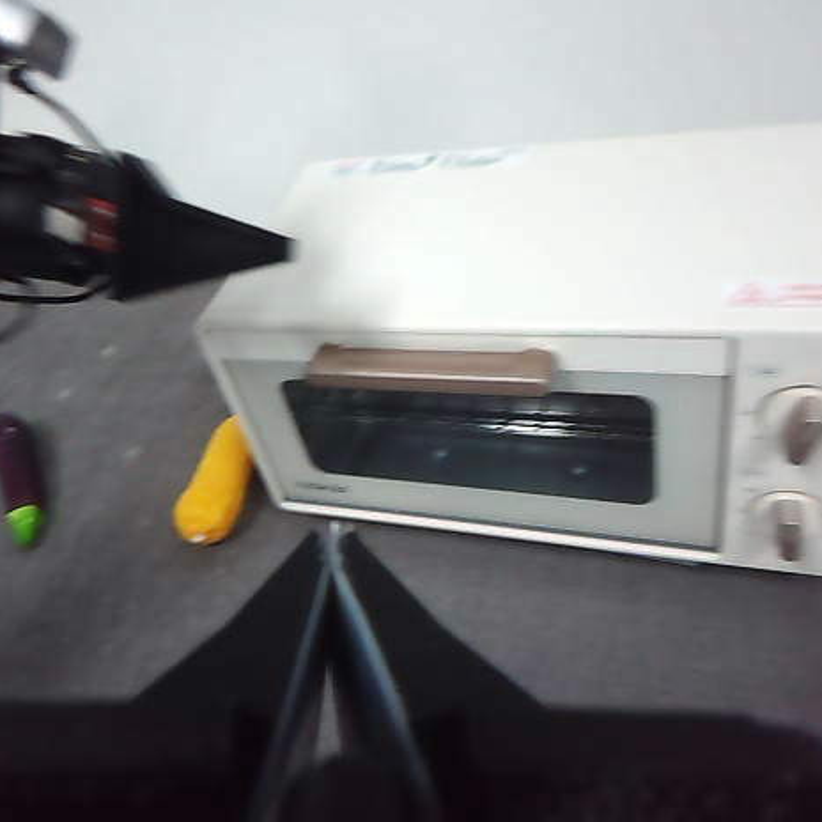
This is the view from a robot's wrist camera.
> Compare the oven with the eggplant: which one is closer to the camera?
oven
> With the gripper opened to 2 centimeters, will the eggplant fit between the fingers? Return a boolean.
false
